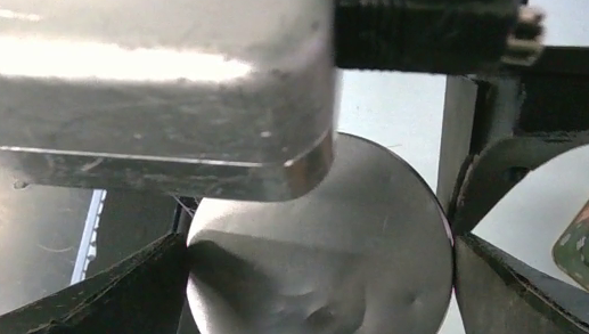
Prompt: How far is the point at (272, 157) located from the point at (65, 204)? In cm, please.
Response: Around 39.0 centimetres, point to point.

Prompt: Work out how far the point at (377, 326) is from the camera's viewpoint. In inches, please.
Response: Maybe 5.5 inches.

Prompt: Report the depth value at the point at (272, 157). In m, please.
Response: Close to 0.047 metres.

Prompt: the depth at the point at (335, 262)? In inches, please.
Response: The camera is 5.7 inches from the point at (335, 262).

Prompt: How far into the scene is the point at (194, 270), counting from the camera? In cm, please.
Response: 15.0 centimetres.

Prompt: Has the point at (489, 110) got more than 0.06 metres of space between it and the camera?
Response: yes

